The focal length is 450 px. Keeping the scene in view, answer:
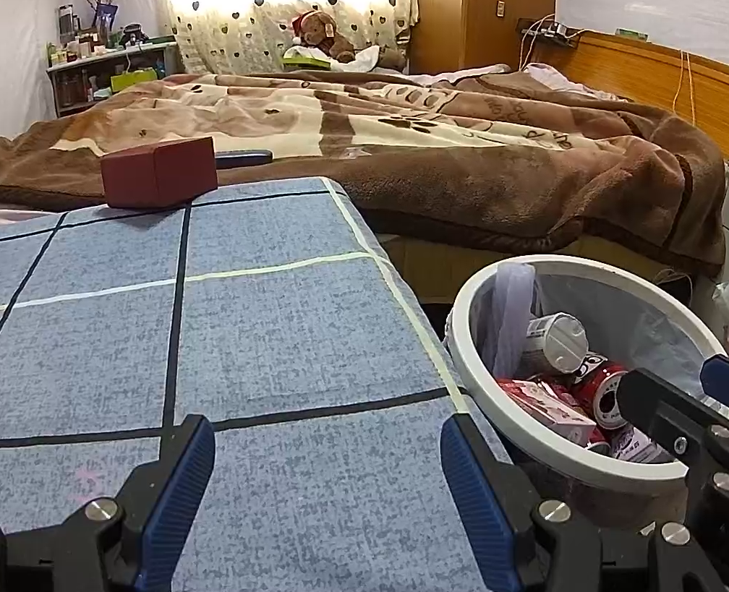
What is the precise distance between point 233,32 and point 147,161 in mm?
2370

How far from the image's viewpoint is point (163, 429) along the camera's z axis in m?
0.212

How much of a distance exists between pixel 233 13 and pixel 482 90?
157.1 centimetres

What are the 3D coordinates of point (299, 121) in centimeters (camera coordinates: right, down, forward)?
(-14.4, -40.6, 97.0)

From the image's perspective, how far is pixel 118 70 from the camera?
1.965 metres

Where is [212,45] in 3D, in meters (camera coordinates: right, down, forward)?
(-0.854, -1.480, 2.212)

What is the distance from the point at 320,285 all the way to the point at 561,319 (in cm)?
19.2

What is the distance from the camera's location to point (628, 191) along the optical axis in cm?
76.7

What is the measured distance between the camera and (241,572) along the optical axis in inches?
6.01

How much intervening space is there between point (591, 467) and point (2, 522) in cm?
30.0

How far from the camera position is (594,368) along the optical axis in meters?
0.317

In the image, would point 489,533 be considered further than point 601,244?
No

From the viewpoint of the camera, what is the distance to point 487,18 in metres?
1.794

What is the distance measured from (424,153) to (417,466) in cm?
62.8

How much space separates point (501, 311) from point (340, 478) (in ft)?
0.651

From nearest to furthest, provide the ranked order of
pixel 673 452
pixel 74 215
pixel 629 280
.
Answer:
pixel 673 452 → pixel 629 280 → pixel 74 215

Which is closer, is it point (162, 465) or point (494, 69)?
point (162, 465)

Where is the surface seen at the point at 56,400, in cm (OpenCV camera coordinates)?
(-18.5, 6.3, 21.7)

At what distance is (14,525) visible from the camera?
145 mm

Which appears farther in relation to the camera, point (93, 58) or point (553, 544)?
point (93, 58)

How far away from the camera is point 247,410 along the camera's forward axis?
0.228 metres

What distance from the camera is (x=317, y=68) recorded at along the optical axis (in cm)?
220.8

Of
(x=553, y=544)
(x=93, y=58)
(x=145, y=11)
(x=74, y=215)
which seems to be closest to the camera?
(x=553, y=544)
